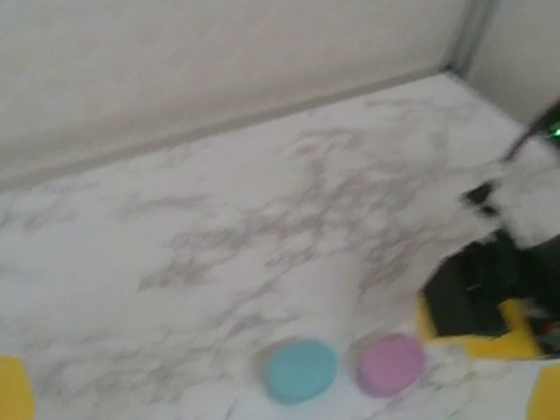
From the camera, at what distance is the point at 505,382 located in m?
0.452

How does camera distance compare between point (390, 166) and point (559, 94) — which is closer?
point (390, 166)

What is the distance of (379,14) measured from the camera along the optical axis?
71.8cm

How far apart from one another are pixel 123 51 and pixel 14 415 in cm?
51.5

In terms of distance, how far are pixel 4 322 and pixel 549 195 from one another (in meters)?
0.592

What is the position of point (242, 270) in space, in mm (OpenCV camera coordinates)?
(-35, 56, 502)

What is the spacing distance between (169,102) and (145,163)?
0.083m

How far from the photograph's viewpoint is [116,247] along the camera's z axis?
0.503m

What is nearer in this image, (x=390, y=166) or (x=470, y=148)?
(x=390, y=166)

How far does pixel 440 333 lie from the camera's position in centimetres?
36.6

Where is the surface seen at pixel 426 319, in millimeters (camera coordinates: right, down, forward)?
(102, 77, 376)

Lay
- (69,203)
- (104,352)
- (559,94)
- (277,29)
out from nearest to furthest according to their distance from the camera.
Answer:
(104,352), (69,203), (277,29), (559,94)

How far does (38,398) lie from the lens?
0.392m

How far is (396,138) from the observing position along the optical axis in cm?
68.4

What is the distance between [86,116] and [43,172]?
7.4 cm

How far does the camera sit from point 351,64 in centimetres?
75.6

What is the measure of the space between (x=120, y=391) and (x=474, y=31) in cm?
70.9

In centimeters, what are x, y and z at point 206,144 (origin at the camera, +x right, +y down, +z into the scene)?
(-8.5, -7.6, 62.9)

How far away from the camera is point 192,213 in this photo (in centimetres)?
54.6

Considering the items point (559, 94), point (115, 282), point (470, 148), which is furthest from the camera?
point (559, 94)

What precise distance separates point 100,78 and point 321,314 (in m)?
0.327

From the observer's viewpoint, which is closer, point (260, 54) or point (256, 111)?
point (260, 54)

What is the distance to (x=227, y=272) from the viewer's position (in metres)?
0.499
